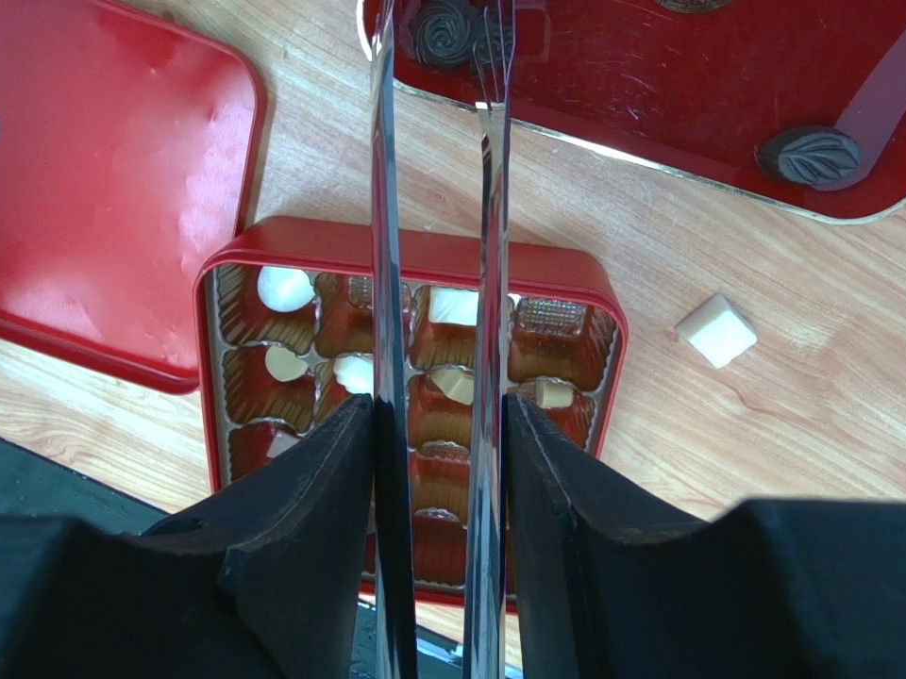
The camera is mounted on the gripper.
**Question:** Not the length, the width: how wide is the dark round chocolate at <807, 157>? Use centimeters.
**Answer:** I'd estimate 2.3 cm.

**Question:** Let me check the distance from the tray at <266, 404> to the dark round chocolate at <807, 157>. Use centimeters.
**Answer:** 26.7 cm

